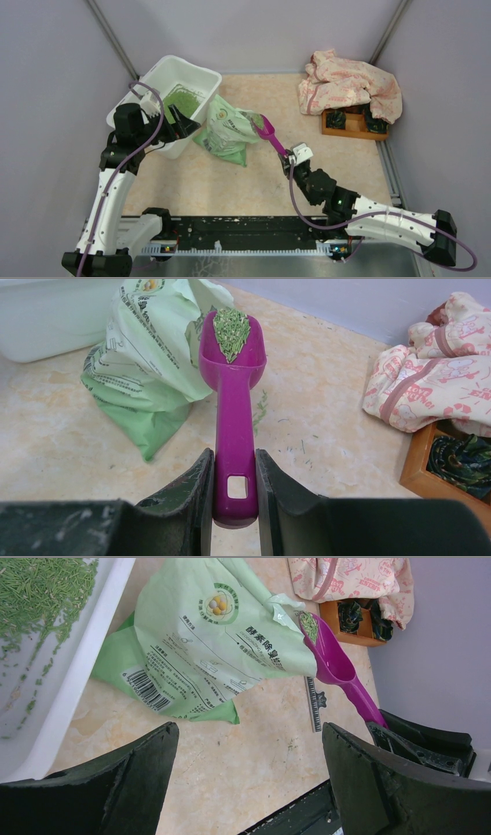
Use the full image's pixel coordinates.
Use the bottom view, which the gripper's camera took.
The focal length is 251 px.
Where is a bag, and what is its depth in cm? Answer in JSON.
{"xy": [214, 645], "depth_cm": 28.1}
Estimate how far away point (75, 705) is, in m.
0.201
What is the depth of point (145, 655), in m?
0.320
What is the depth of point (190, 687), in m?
0.325
